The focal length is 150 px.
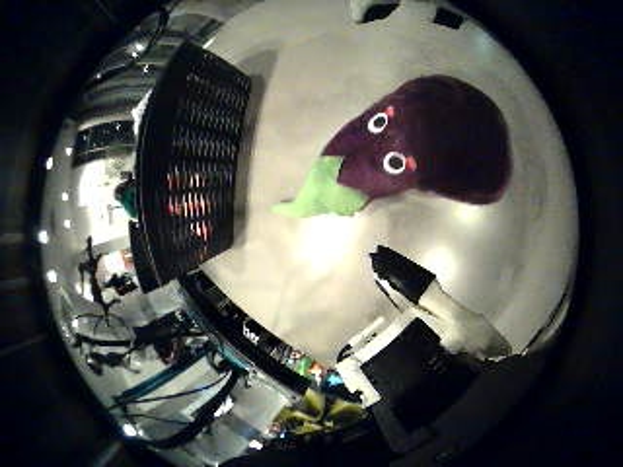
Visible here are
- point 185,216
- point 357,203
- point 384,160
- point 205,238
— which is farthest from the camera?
point 205,238

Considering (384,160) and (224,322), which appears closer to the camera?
(384,160)

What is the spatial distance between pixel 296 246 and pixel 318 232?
3.6 centimetres

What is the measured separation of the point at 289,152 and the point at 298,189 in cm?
4.7

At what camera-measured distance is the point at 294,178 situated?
0.167 m

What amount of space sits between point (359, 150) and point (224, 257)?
304mm

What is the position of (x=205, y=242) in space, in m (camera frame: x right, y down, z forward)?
(-0.155, 0.018, 0.192)

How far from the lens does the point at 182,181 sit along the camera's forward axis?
134 mm

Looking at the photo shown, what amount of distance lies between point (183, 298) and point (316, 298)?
0.493 meters

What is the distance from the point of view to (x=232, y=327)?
0.325 meters

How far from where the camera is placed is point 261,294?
246 mm

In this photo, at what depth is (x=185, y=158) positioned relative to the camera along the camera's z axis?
0.128m

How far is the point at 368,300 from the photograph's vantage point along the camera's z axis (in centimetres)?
15.8

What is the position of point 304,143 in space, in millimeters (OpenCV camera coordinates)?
(-5, -99, 152)

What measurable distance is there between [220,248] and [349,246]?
0.204m

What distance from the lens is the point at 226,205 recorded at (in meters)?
0.212

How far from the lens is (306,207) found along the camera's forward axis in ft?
0.446

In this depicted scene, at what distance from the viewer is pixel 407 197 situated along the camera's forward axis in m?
0.119

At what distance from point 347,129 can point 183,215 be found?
201 millimetres

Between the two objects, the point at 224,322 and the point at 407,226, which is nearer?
the point at 407,226

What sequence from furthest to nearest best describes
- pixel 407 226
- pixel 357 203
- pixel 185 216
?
pixel 185 216 > pixel 407 226 > pixel 357 203

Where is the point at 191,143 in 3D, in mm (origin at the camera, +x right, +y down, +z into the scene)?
(-139, -104, 127)

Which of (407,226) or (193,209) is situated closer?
(407,226)
